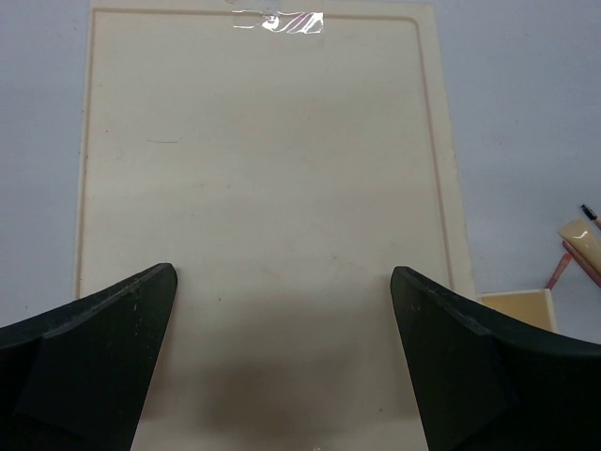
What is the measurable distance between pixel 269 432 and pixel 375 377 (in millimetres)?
47

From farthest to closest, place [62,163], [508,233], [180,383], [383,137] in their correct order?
[508,233] → [62,163] → [383,137] → [180,383]

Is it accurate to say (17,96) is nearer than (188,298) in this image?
No

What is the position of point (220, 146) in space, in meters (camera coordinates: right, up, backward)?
(-0.033, 0.038, -0.163)

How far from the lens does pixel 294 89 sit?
172mm

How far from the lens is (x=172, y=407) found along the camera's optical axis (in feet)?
0.458

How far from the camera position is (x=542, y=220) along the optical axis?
0.430 meters

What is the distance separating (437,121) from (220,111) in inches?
4.02

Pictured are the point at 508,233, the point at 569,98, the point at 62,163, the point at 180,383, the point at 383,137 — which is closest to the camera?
the point at 180,383

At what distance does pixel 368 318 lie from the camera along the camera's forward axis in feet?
0.507

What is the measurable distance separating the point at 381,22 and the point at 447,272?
12.8 cm

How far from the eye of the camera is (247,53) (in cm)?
17.3

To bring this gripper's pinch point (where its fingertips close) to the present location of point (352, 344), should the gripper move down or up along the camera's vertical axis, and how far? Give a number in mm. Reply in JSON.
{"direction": "down", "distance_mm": 30}

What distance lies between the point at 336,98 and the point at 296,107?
0.020 meters

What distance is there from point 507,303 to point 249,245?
216 mm

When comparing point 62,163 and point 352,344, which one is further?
point 62,163

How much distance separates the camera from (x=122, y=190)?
0.502ft

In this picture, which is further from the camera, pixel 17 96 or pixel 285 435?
pixel 17 96

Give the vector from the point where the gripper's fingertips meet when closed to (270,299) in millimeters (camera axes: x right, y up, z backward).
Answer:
(-5, -11, -3)

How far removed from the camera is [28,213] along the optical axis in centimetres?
38.0

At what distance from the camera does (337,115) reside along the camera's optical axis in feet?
0.562

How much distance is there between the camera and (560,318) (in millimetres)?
409

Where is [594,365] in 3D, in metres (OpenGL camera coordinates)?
(0.042, -0.019, -0.051)

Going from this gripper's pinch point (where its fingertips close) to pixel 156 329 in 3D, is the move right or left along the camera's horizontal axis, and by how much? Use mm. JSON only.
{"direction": "left", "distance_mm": 44}

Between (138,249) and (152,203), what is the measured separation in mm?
20

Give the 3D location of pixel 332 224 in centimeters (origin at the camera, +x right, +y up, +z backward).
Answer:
(1.6, 0.3, -16.1)

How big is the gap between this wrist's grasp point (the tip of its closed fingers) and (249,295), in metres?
0.017
